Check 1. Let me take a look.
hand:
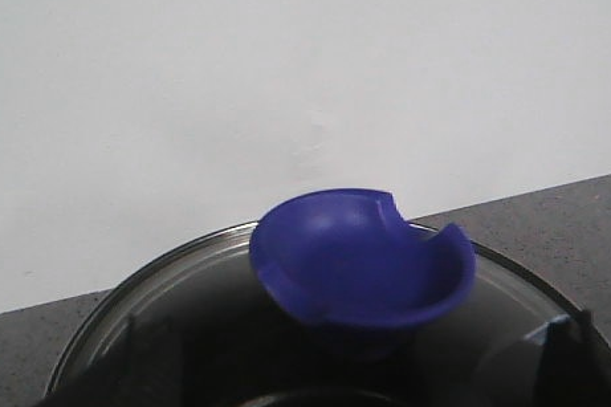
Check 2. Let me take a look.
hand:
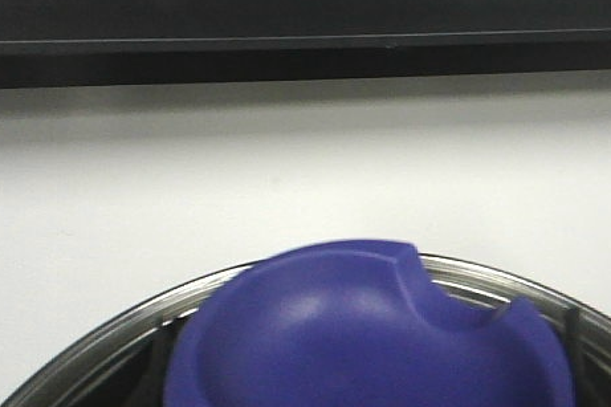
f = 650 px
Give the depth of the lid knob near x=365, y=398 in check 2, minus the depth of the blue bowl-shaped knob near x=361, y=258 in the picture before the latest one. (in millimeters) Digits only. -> -77
